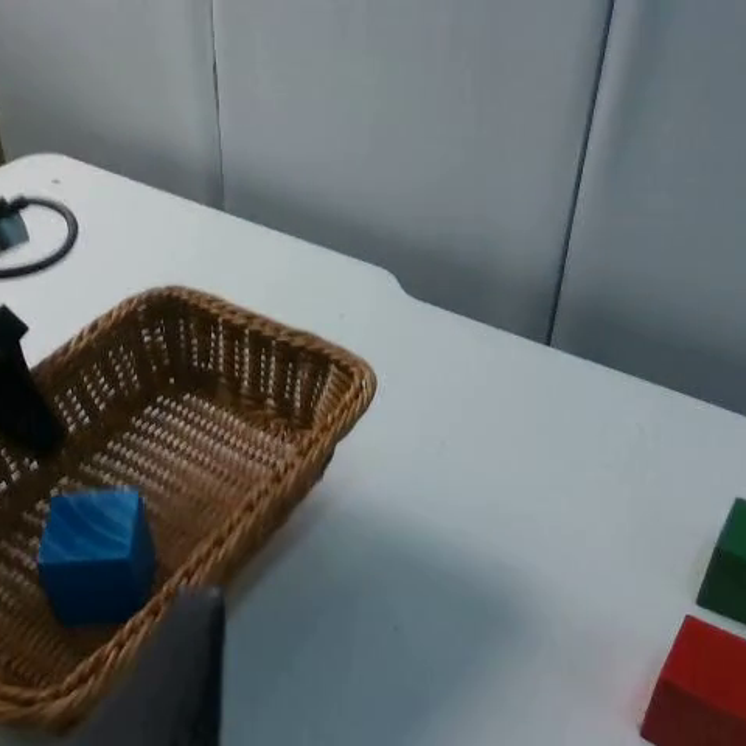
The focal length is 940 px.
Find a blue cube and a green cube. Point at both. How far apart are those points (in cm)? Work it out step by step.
Blue cube: pixel (95, 555), depth ≈ 50.5 cm
Green cube: pixel (731, 589), depth ≈ 55.0 cm
Gap across the image ≈ 35.9 cm
Depth gap = 55.0 - 50.5 = 4.5 cm
Total distance = √(gap across the image² + depth gap²) = √(35.9² + 4.5²) = 36.2 cm
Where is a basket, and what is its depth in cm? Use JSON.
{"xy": [191, 400], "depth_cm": 68.2}
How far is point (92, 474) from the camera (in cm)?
62.8
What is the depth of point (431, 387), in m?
0.752
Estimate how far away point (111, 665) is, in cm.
42.6
